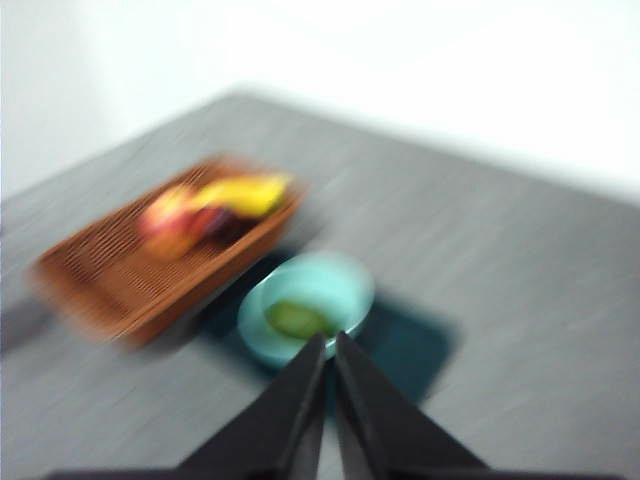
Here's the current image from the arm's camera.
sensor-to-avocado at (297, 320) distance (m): 0.450
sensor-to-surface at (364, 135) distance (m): 0.839
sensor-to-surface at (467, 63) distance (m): 0.702
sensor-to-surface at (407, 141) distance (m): 0.814
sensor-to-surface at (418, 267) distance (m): 0.573
